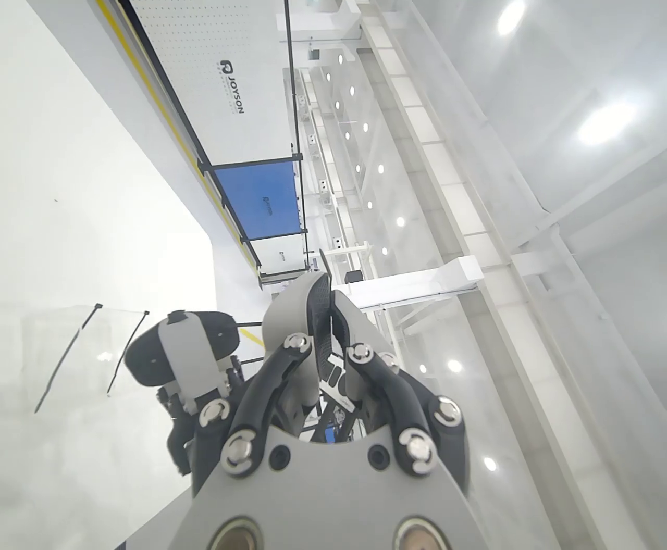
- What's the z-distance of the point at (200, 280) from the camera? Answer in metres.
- 0.60 m
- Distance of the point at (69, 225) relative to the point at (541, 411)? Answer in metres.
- 3.52 m
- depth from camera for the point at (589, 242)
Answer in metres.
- 2.10 m
